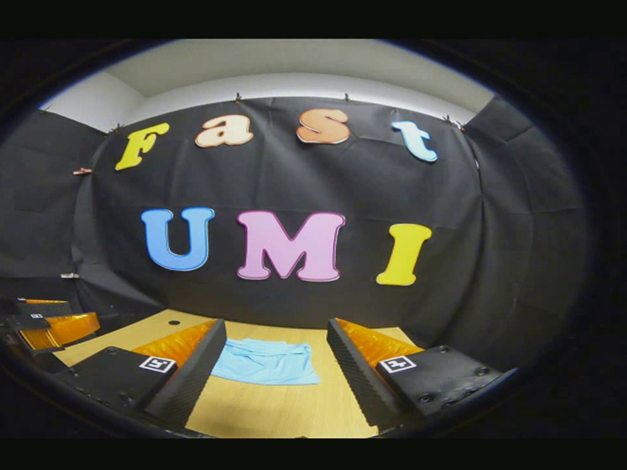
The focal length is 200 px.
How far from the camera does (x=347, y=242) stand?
69.9 centimetres

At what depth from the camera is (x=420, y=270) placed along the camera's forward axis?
2.441 ft

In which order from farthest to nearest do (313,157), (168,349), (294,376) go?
(313,157) → (294,376) → (168,349)

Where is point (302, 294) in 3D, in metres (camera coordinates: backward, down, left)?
(-0.721, 0.252, 0.036)

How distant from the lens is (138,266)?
0.556m

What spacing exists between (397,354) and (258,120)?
2.657 ft

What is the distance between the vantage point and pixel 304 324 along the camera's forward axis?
2.461ft

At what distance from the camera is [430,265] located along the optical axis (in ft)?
2.440

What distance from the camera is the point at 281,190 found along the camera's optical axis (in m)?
0.647

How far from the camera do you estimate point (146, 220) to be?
0.567 meters

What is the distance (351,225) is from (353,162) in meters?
0.257

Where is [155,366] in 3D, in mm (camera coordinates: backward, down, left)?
(-43, 66, 66)

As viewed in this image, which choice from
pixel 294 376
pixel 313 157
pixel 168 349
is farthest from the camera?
pixel 313 157

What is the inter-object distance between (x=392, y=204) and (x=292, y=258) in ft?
1.426

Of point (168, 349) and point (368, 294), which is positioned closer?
point (168, 349)

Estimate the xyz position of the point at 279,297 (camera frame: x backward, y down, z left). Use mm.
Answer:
(-719, 270, 124)

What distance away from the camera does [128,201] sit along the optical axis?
50.7cm

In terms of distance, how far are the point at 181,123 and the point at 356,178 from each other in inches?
30.71

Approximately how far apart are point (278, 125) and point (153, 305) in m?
1.014

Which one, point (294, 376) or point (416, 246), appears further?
point (416, 246)

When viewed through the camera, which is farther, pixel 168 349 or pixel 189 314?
pixel 189 314

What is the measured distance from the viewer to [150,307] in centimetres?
59.0

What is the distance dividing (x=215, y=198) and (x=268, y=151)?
26.9 cm
